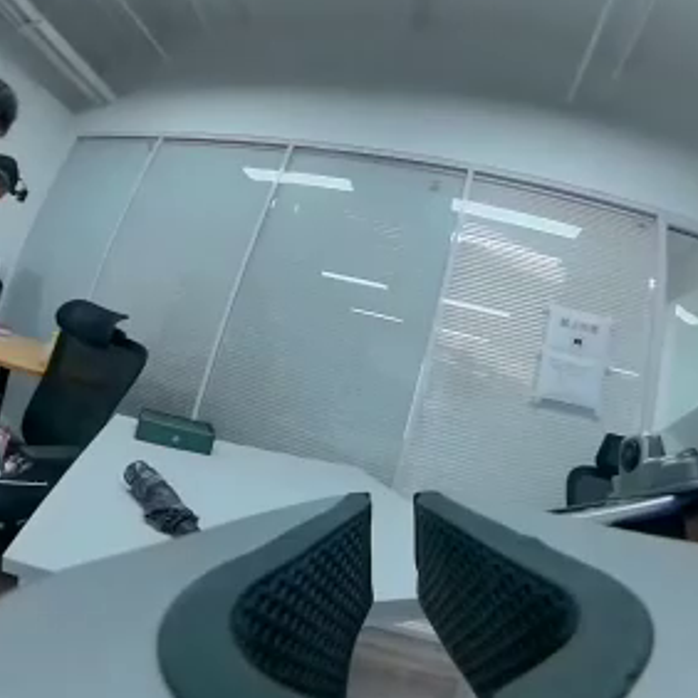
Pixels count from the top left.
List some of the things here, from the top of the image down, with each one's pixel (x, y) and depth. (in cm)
1. white paper sign: [573, 365]; 160.4 cm
2. dark green box: [152, 426]; 96.8 cm
3. black office chair: [590, 483]; 119.6 cm

